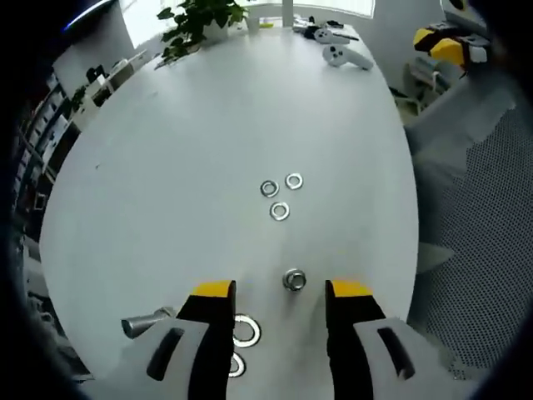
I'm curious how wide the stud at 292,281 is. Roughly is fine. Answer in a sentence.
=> The estimated width of the stud at 292,281 is 2 centimeters.
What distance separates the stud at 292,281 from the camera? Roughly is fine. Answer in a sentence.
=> Measured from the camera, the stud at 292,281 is 15 centimeters away.
